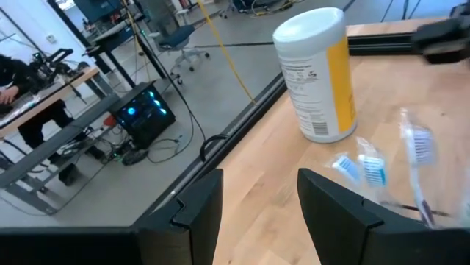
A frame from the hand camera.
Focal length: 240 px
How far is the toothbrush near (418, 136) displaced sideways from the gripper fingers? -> Right by 12.8 centimetres
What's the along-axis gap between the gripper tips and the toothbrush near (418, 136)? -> About 7.2 centimetres
